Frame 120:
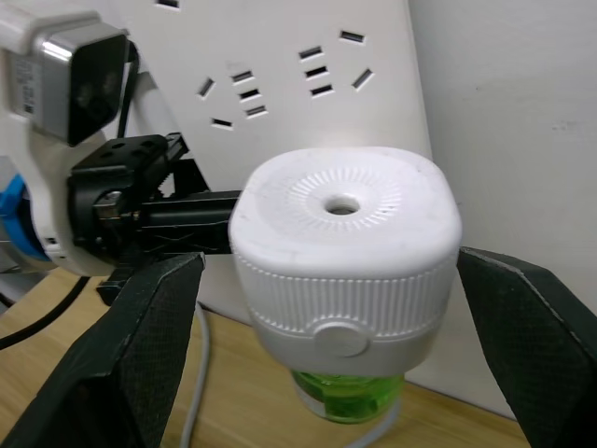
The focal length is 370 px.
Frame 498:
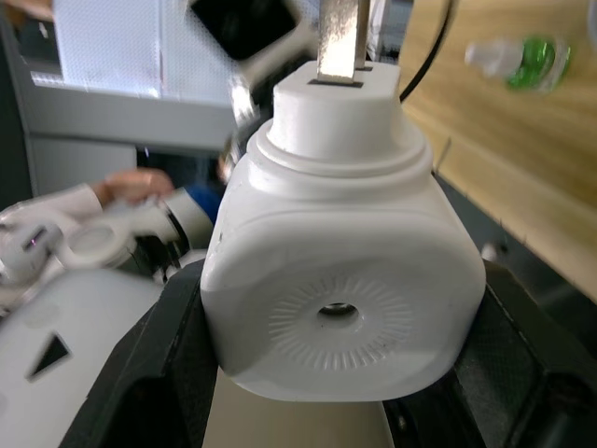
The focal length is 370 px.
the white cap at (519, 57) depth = 30.1 cm
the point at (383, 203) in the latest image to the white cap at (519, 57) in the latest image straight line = 31.9 cm
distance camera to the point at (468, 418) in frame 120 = 27.1 cm
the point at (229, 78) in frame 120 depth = 12.5 cm
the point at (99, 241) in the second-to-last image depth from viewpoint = 14.8 cm
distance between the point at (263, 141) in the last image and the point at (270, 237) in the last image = 2.1 cm
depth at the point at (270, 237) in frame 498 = 6.2 cm
